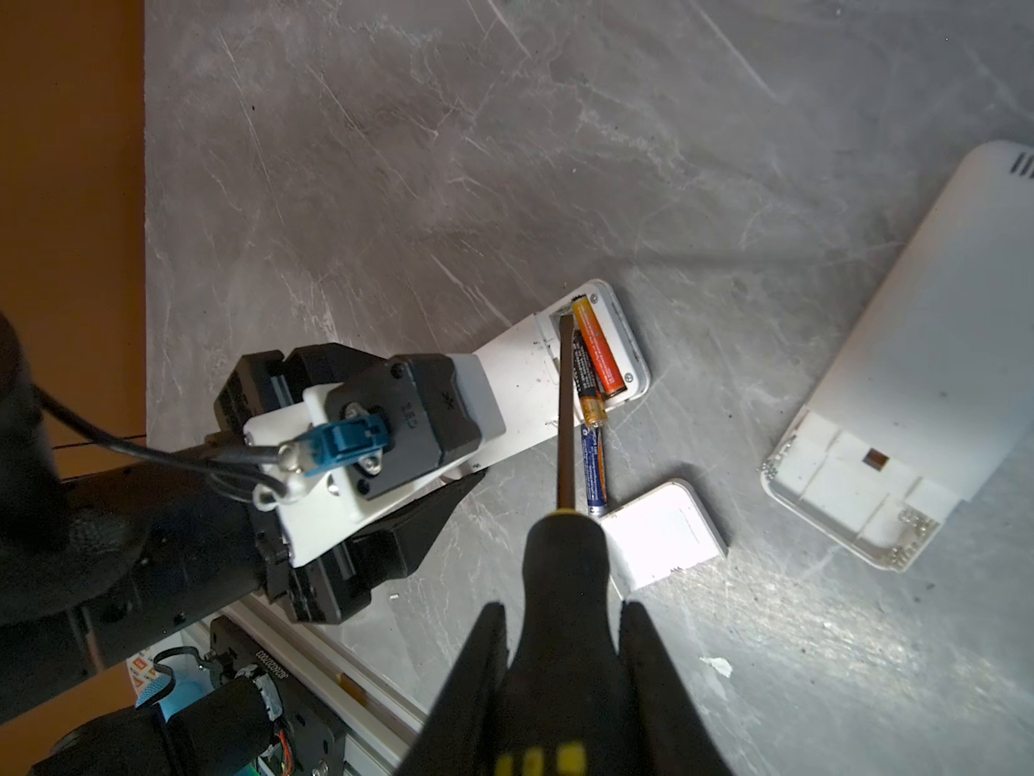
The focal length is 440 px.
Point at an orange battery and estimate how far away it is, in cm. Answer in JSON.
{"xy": [600, 362], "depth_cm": 19.9}
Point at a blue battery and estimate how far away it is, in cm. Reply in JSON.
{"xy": [591, 434], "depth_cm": 21.1}
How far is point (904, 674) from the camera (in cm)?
16.2
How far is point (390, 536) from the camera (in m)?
0.185
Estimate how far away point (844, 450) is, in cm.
15.5
